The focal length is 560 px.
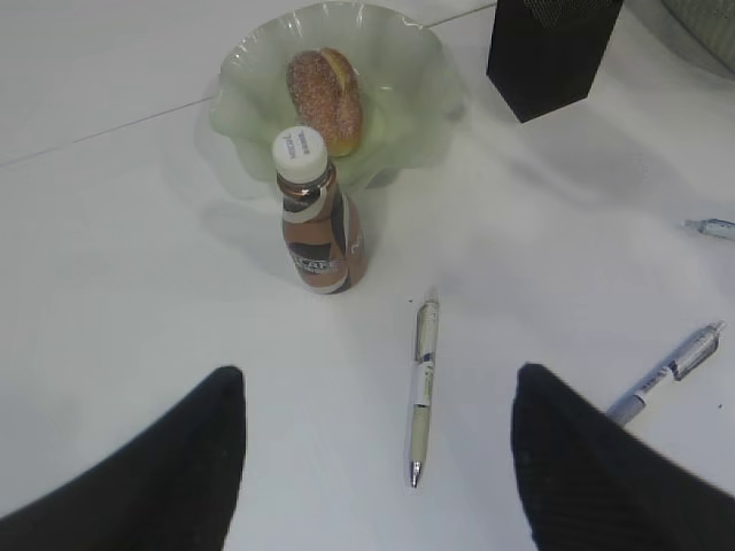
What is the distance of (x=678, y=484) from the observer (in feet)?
0.246

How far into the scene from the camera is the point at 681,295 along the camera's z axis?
0.444 metres

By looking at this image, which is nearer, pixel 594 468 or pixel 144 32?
pixel 594 468

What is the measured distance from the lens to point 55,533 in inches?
2.53

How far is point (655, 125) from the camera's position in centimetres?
52.0

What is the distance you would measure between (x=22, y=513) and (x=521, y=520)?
0.372 metres

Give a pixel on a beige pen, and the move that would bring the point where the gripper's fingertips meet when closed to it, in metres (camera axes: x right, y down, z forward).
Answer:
(423, 390), offset (0.038, 0.066, 0.294)

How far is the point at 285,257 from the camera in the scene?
48.3 centimetres

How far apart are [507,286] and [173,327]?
0.273 m

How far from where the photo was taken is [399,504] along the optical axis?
0.390m

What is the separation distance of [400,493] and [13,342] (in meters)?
0.334

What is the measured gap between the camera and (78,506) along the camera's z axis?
2.79 inches

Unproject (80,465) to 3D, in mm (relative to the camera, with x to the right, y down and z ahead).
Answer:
(-210, 152, 417)

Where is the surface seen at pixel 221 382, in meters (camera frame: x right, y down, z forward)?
(-0.028, 0.024, 0.108)

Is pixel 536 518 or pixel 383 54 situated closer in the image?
pixel 536 518

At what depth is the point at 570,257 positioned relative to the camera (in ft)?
1.528

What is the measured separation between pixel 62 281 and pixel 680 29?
63.3cm

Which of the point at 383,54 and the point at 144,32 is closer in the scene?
the point at 383,54
